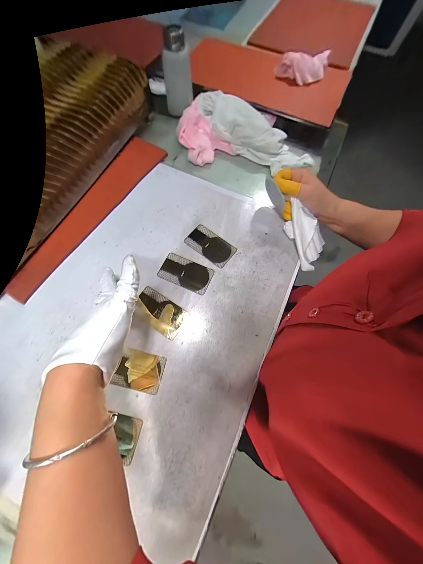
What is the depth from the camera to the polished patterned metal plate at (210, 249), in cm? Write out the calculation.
Opposite edges: (190, 232), (229, 260)
Physical size across the line of sight ≈ 8.5 cm
Size in pixels = √((229 - 190)² + (260 - 232)²) = 48 px
Focal length ≈ 190 px
Distance from the camera = focal length · physical size / size in pixels = 190 · 8.5 / 48 = 33.6 cm
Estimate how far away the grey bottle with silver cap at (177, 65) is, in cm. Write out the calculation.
Opposite edges: (172, 24), (180, 117)
Physical size across the line of sight ≈ 19.7 cm
Size in pixels = √((180 - 172)² + (117 - 24)²) = 93 px
Distance from the camera = focal length · physical size / size in pixels = 190 · 19.7 / 93 = 40.2 cm
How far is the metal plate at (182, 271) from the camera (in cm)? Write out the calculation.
Opposite edges: (162, 263), (209, 284)
Physical size across the line of sight ≈ 8.6 cm
Size in pixels = √((209 - 162)² + (284 - 263)²) = 51 px
Distance from the camera = focal length · physical size / size in pixels = 190 · 8.6 / 51 = 32.0 cm
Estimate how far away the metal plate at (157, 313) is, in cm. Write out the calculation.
Opposite edges: (137, 298), (180, 326)
Physical size across the line of sight ≈ 7.9 cm
Size in pixels = √((180 - 137)² + (326 - 298)²) = 51 px
Distance from the camera = focal length · physical size / size in pixels = 190 · 7.9 / 51 = 29.4 cm
